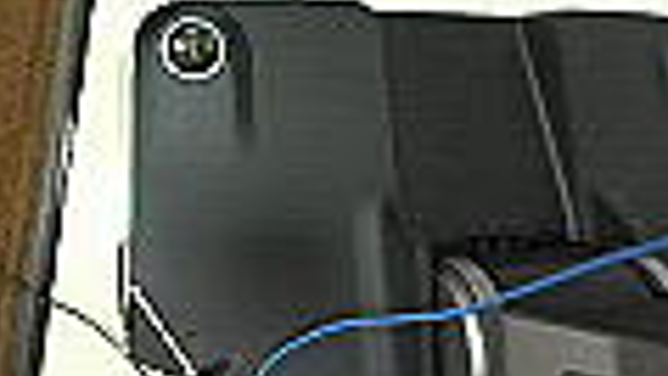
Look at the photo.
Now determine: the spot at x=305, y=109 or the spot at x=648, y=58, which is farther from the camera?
The spot at x=648, y=58
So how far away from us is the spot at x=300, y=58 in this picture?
Approximately 0.44 m
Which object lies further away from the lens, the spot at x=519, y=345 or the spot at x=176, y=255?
The spot at x=176, y=255
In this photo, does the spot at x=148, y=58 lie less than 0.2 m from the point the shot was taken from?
Nope
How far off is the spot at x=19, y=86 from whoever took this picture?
Approximately 0.65 m
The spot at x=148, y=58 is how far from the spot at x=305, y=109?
Approximately 0.14 m
